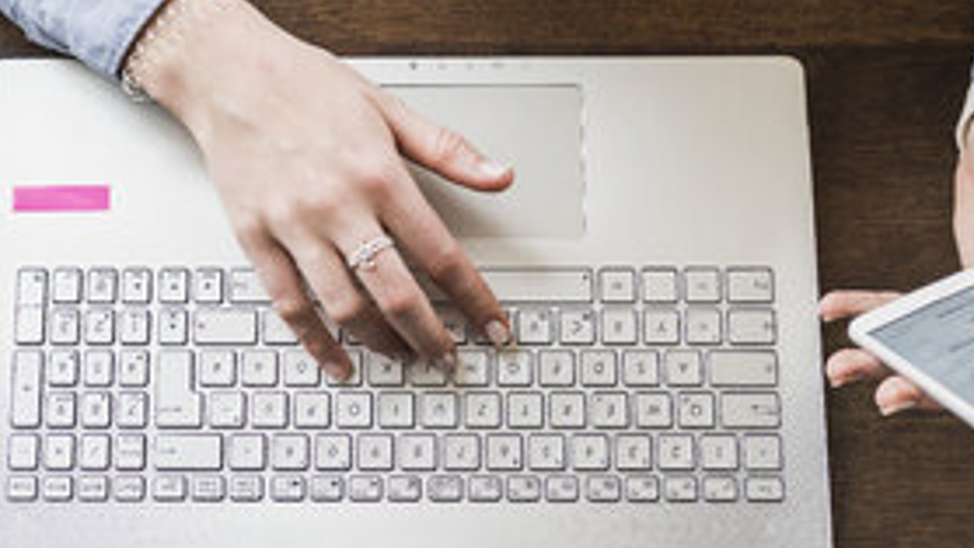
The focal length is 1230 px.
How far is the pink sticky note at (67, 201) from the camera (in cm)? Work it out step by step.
Edges: (12, 199), (110, 198)
True size ≈ 5.7 cm
Size in the image = sqrt((110 - 12)^2 + (199 - 198)^2) = 98 px
Depth = focal length * true size / size in the image = 1230 * 5.7 / 98 = 71.5 cm
